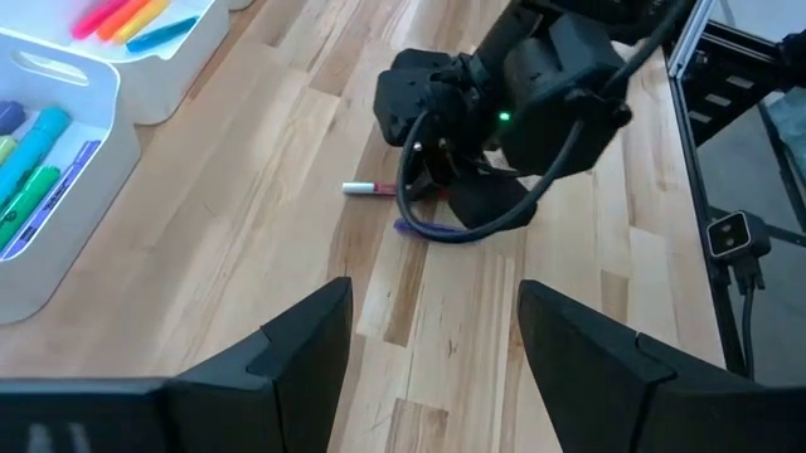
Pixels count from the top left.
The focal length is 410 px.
Should the TCP slide left or right to align with the green marker near (45, 175)?
Left.
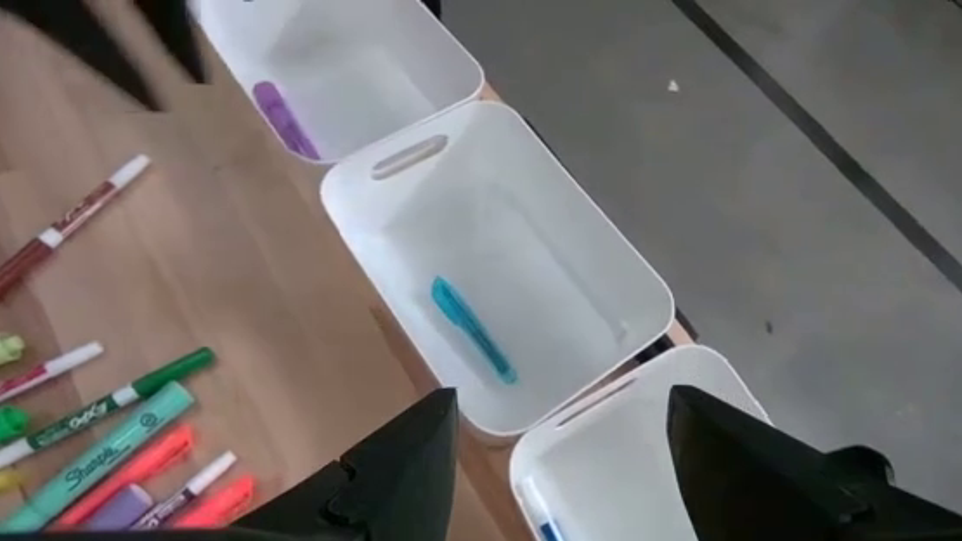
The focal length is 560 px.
Should the TCP slide left or right to align with the blue marker near (449, 302)?
Left.
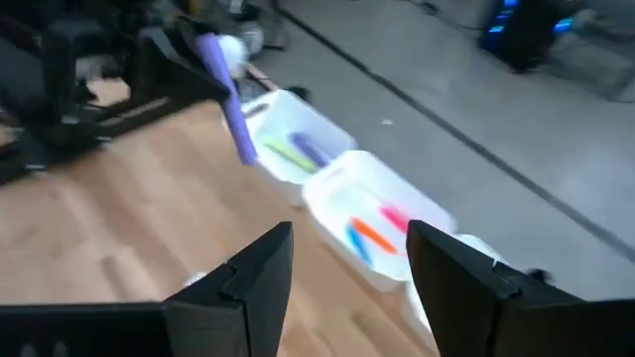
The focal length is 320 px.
Should the TCP slide left or right to align with the purple marker near (210, 51)?
Left.
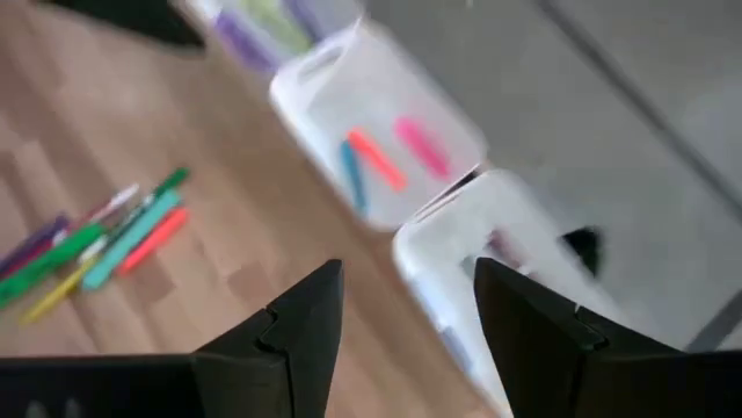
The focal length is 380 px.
Should the TCP slide left or right to align with the teal marker near (166, 202)?
Left.
